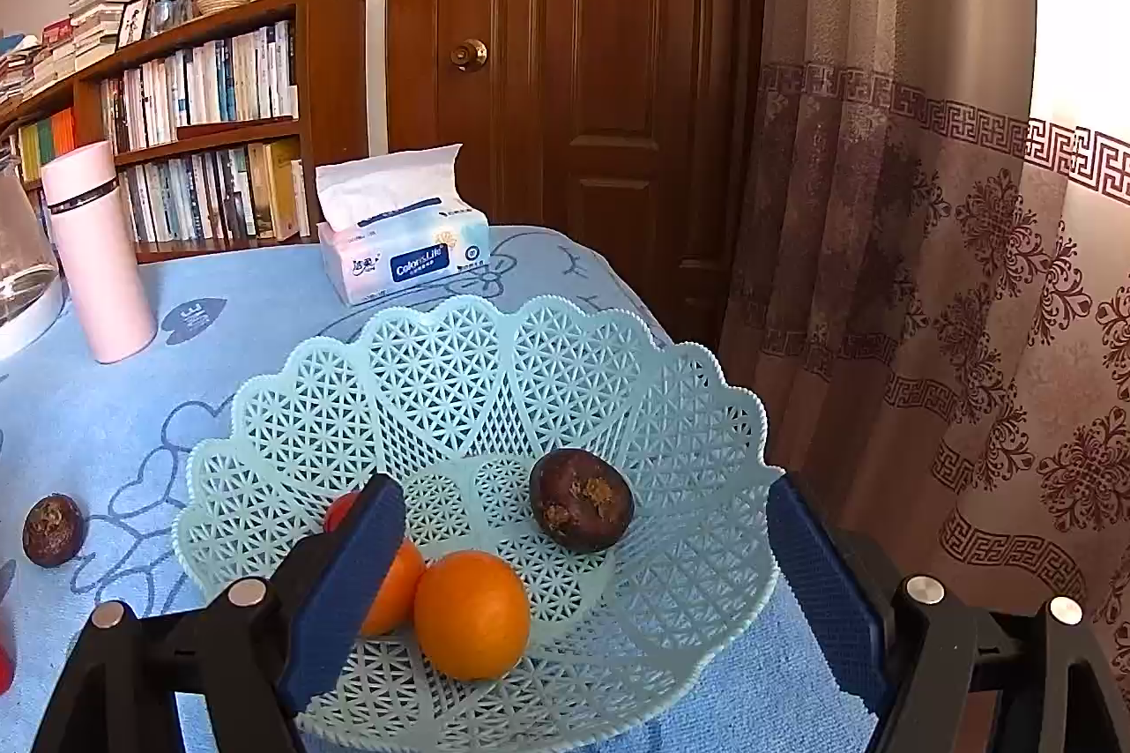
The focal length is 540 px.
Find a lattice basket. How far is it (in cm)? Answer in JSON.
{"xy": [452, 398], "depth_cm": 26.1}
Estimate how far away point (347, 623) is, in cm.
7.9
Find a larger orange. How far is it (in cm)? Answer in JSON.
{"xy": [472, 601], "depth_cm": 14.5}
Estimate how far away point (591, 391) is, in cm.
25.6
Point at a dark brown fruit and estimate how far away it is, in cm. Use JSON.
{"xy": [579, 498], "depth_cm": 19.4}
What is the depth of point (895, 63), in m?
0.569
